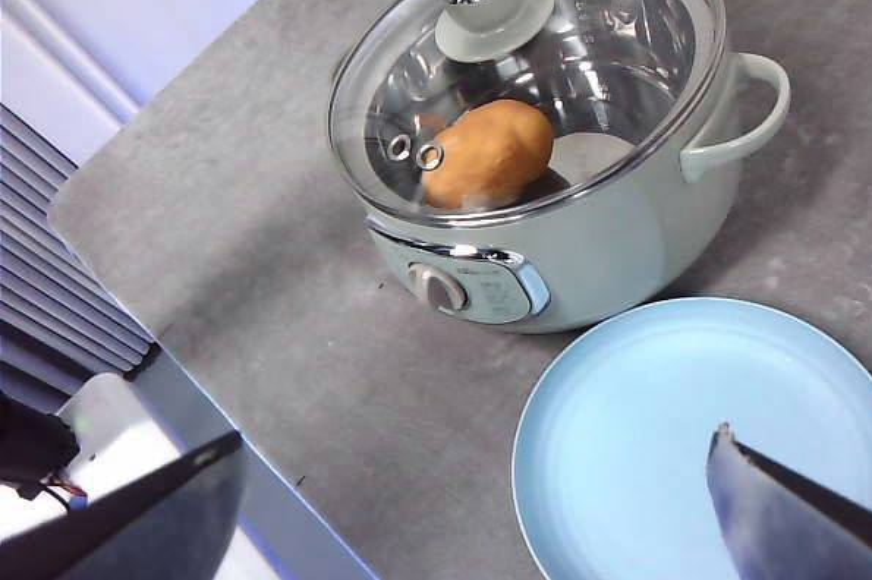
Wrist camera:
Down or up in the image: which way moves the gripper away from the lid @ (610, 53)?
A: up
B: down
B

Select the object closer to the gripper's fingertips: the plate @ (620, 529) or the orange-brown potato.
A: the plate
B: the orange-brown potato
A

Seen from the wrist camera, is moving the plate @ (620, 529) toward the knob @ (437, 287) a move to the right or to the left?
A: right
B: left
B

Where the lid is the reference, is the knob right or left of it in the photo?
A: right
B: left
B

